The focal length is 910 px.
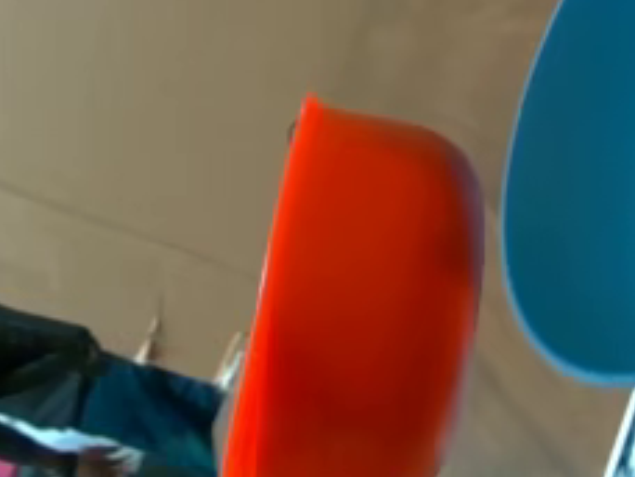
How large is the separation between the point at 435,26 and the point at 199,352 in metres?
0.516

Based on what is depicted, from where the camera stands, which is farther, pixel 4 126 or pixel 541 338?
pixel 4 126

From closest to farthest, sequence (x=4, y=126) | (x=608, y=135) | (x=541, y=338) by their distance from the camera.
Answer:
(x=541, y=338), (x=608, y=135), (x=4, y=126)

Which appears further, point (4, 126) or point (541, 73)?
point (4, 126)

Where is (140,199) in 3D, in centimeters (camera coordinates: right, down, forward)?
(-20.5, -4.5, 103.3)

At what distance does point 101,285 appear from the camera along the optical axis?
106.3cm

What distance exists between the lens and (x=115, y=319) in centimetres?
108.1

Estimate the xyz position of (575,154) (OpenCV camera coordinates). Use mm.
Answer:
(86, -28, 311)

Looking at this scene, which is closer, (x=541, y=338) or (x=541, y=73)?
(x=541, y=338)

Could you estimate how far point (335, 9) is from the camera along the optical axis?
99.2 centimetres

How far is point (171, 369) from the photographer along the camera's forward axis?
1114mm

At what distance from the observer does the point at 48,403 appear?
39.1 cm

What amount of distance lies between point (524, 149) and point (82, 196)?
788 mm

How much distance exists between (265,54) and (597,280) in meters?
0.754

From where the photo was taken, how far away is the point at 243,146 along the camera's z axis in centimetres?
103.2

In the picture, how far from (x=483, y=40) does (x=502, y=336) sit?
10.46 inches

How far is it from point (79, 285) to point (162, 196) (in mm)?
150

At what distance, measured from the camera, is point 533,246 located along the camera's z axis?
0.295m

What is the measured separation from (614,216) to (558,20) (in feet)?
0.223

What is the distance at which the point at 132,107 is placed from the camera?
3.257ft

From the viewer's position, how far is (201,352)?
111.2 centimetres

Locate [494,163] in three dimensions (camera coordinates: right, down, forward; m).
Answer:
(0.110, -0.047, 0.580)

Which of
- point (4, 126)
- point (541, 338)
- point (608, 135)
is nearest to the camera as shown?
point (541, 338)
